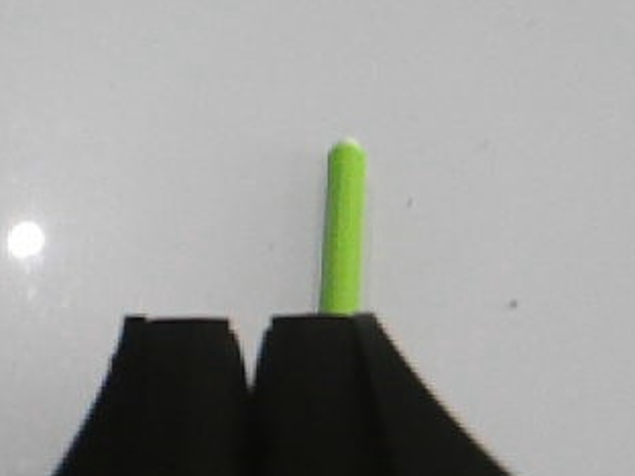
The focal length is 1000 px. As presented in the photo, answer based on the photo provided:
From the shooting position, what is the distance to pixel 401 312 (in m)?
0.400

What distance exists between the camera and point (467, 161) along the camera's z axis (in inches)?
17.40

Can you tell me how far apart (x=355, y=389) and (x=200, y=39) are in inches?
15.30

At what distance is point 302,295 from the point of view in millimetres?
401

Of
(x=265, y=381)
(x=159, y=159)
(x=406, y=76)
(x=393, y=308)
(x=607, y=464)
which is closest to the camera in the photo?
(x=265, y=381)

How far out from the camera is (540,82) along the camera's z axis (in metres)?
0.470

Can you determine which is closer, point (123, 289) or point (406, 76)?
point (123, 289)

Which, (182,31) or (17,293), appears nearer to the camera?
(17,293)

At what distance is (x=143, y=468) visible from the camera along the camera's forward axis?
0.089m

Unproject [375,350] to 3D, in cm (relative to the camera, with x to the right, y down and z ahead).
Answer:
(0.6, 1.2, 11.0)

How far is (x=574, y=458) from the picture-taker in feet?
1.227

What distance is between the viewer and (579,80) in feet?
1.547

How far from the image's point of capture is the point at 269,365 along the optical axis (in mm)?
111

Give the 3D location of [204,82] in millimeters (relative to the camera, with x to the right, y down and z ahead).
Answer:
(-52, -72, 458)

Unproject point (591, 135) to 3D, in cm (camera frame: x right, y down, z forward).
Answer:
(12.1, -4.6, 45.4)

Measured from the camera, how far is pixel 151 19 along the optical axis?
47.8 cm

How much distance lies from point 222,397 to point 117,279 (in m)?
0.305

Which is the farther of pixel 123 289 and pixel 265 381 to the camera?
pixel 123 289

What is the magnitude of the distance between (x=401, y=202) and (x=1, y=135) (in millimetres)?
179

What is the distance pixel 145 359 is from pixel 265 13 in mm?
397

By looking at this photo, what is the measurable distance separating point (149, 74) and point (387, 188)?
0.124 m

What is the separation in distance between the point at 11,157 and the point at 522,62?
0.787ft

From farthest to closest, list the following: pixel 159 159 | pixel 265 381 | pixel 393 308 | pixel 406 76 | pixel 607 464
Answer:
pixel 406 76
pixel 159 159
pixel 393 308
pixel 607 464
pixel 265 381
